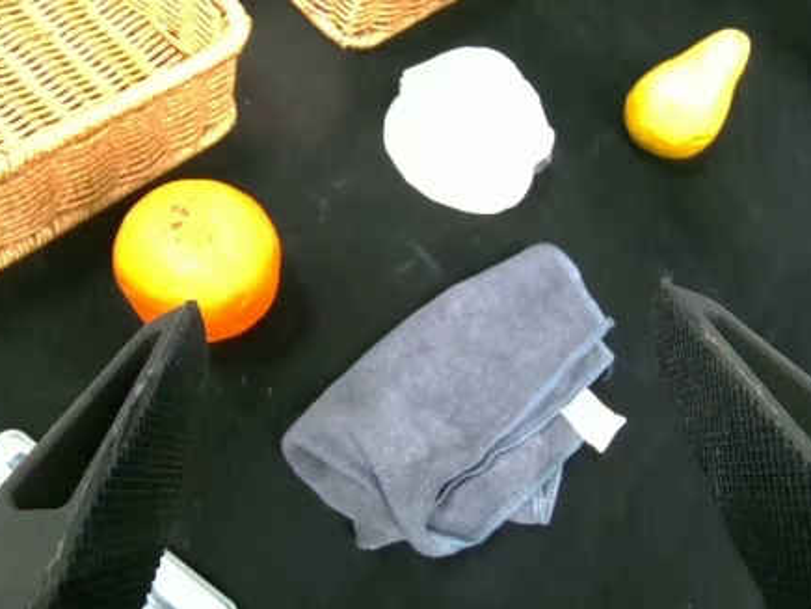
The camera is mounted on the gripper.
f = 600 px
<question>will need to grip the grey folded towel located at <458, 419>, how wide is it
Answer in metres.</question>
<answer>Around 0.119 m.</answer>
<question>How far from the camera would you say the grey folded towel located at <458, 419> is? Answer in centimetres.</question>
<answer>Around 29.5 cm.</answer>
